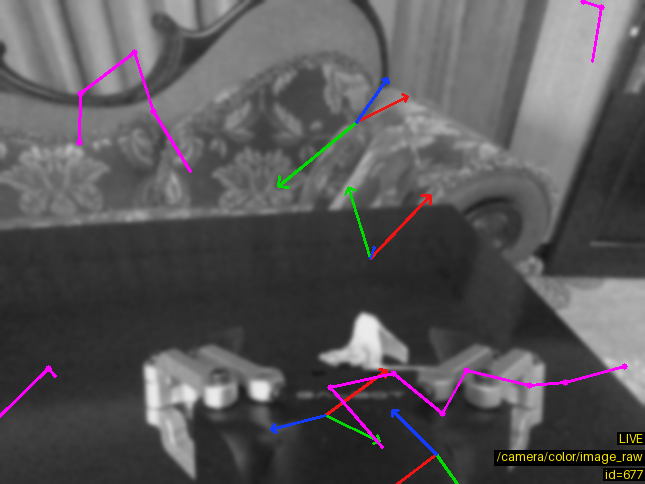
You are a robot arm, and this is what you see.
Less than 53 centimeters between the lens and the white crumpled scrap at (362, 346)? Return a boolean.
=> true
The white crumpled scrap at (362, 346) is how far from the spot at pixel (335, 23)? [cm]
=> The distance is about 139.2 centimeters.
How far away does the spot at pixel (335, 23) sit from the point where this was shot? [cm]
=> The camera is 136.5 centimeters from the spot at pixel (335, 23).
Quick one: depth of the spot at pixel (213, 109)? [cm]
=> 126.7 centimeters, roughly.
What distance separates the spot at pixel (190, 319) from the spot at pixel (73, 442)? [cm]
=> Close to 10.8 centimeters.
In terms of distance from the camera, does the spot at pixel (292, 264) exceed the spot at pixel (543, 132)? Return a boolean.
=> false
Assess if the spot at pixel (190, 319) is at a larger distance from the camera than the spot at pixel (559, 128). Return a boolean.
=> false
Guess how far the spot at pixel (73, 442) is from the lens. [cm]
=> Somewhere near 22.3 centimeters.
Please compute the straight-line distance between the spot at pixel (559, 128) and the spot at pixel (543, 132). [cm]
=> That's roughly 10.1 centimeters.
